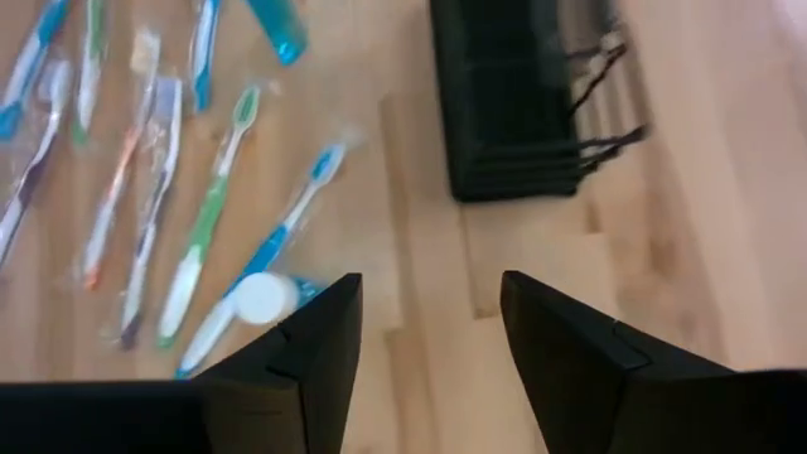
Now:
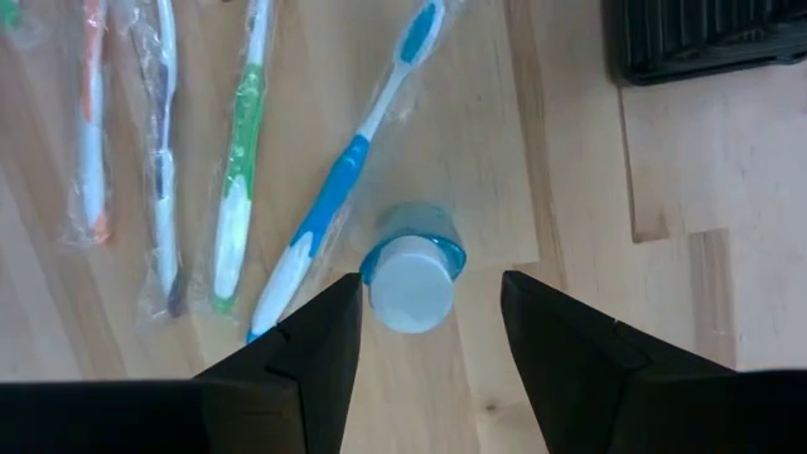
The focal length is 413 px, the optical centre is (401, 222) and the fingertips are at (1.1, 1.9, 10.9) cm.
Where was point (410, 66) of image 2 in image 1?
[321, 182]
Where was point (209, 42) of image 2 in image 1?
[196, 161]
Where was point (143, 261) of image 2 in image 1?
[113, 300]
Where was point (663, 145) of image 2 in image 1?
[491, 246]
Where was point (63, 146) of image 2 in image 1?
[84, 222]
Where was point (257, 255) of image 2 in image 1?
[197, 308]
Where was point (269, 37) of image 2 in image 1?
[234, 162]
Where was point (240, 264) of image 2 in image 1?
[183, 312]
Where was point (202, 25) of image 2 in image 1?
[195, 154]
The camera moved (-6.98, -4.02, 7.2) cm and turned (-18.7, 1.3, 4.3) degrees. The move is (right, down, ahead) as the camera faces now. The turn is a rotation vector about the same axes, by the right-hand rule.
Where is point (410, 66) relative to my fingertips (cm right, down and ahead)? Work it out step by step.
In image 1: (321, 182)
Lens distortion: small
With the camera's turn undone = (321, 182) rotated by (18.7, -1.3, -4.3) degrees = (295, 43)
Disparity in x = 295 - 410 = -115 px
Pixels from centre = 295 - 401 = -106 px
Depth = (focal length * move right - pixels from centre * move ahead) / disparity = (413 * (-6.98) - (-106) * 7.2) / (-115) = (-2882.74 - (-763.2)) / (-115) = -2119.54 / (-115) = 18.4 cm
Right of the camera = (x - centre x) * depth / focal length = (410 - 401) * 18.4 / 413 = 0.4 cm
Down from the camera = (y - centre y) * depth / focal length = (66 - 222) * 18.4 / 413 = -7.0 cm
Offset = (right, down, depth) - fingertips = (0.4, -7.0, 18.4) - (1.1, 1.9, 10.9) = (-0.7, -8.9, 7.5) cm
Between the fingers? no
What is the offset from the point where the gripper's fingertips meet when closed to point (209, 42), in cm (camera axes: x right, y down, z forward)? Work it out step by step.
In image 1: (196, 161)
Lens distortion: small
With the camera's turn undone = (196, 161) rotated by (18.7, -1.3, -4.3) degrees = (152, 28)
Disparity in x = 152 - 209 = -57 px
Pixels from centre = 152 - 401 = -249 px
Depth = (focal length * move right - pixels from centre * move ahead) / disparity = (413 * (-6.98) - (-249) * 7.2) / (-57) = (-2882.74 - (-1792.8)) / (-57) = -1089.94 / (-57) = 19.1 cm
Right of the camera = (x - centre x) * depth / focal length = (209 - 401) * 19.1 / 413 = -8.9 cm
Down from the camera = (y - centre y) * depth / focal length = (42 - 222) * 19.1 / 413 = -8.3 cm
Offset = (right, down, depth) - fingertips = (-8.9, -8.3, 19.1) - (1.1, 1.9, 10.9) = (-10.0, -10.2, 8.2) cm
Between the fingers? no
